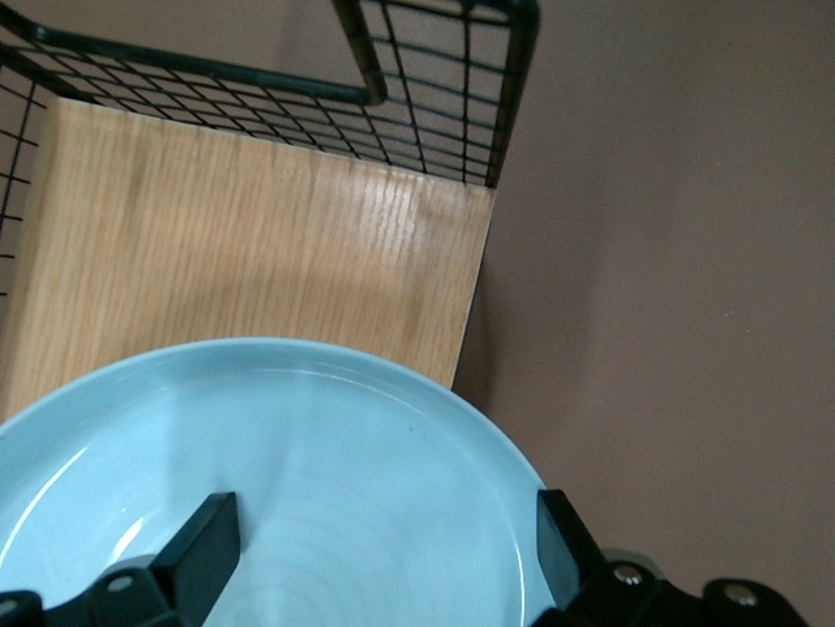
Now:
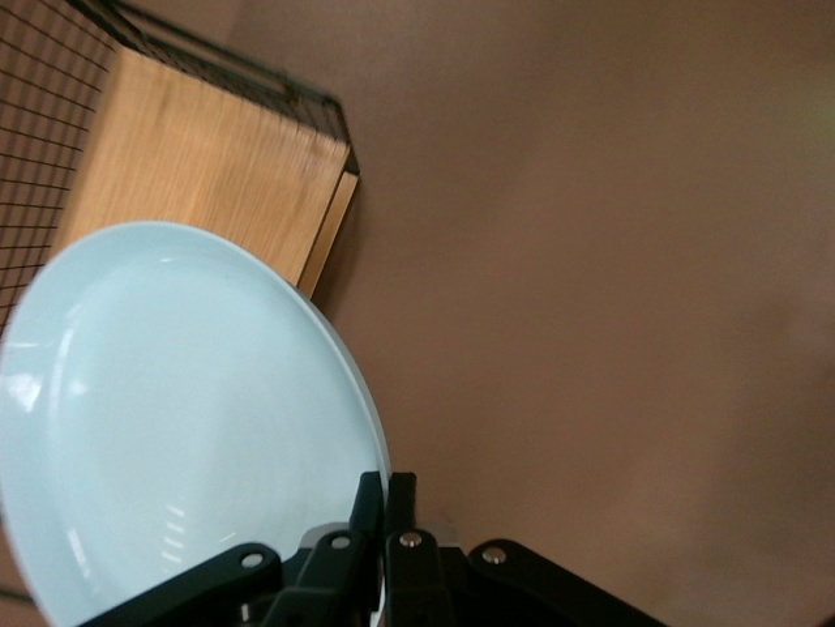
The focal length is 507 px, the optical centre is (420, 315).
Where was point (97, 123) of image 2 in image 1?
[26, 240]
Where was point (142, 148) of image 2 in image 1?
[107, 269]
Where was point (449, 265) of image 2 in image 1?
[644, 365]
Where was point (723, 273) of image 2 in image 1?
out of view
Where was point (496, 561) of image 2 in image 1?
on the gripper
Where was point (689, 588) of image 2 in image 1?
out of view
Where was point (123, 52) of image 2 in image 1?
[59, 107]
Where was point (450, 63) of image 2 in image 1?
[591, 59]
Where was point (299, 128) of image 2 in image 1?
[390, 176]
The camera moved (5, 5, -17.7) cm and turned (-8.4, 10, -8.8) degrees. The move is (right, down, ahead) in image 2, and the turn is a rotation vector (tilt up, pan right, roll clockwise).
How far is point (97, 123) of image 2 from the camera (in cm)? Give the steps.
Same point in image 1: (26, 240)
Lens distortion: small
Corrected for the turn = (26, 240) rotated by (8.4, -10, 8.8) degrees = (-138, 59)
Shift in x = -138 - 97 = -235 px
Pixels from centre = -138 - 420 = -558 px
Depth = (focal length · move right - pixels from centre · move ahead) / shift = (507 · 5 - (-558) · (-17.7)) / (-235) = (2535 - 9876.6) / (-235) = -7341.6 / (-235) = 31.2 cm
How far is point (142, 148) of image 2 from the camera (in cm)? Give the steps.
Same point in image 1: (107, 269)
Lens distortion: small
Corrected for the turn = (107, 269) rotated by (8.4, -10, 8.8) degrees = (-26, 116)
Shift in x = -26 - 142 = -168 px
Pixels from centre = -26 - 420 = -446 px
Depth = (focal length · move right - pixels from centre · move ahead) / shift = (507 · 5 - (-446) · (-17.7)) / (-168) = (2535 - 7894.2) / (-168) = -5359.2 / (-168) = 31.9 cm
